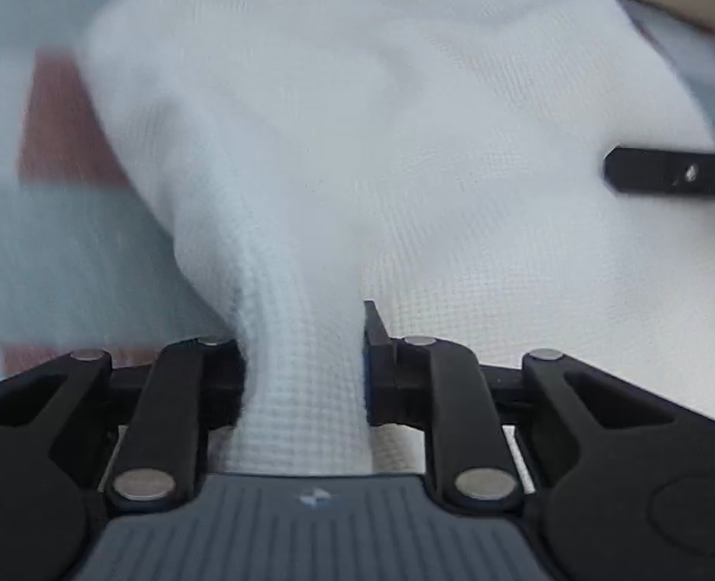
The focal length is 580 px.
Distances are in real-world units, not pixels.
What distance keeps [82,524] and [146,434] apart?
0.064 ft

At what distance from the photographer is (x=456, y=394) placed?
89mm

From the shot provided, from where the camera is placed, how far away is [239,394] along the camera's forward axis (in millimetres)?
105

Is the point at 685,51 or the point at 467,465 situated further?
the point at 685,51

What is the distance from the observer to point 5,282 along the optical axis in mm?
152

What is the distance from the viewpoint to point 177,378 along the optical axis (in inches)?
3.59

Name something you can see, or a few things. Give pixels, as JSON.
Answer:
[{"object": "white waffle-knit garment", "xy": [382, 134]}]

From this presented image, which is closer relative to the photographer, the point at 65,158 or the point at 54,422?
the point at 54,422

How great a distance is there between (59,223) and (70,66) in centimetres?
7.1

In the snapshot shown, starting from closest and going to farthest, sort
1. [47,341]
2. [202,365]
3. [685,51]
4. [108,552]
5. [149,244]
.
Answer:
[108,552]
[202,365]
[47,341]
[149,244]
[685,51]

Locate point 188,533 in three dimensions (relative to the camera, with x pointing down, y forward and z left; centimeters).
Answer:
(2.8, 5.9, 1.8)

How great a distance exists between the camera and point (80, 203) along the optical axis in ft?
0.564

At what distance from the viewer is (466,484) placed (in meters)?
0.068

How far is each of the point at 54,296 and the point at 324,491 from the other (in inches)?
4.93

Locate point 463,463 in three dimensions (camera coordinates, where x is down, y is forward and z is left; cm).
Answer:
(2.2, 7.1, -1.3)

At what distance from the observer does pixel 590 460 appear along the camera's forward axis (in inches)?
2.76

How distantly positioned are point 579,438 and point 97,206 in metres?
0.158

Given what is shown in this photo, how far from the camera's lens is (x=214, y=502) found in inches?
2.54
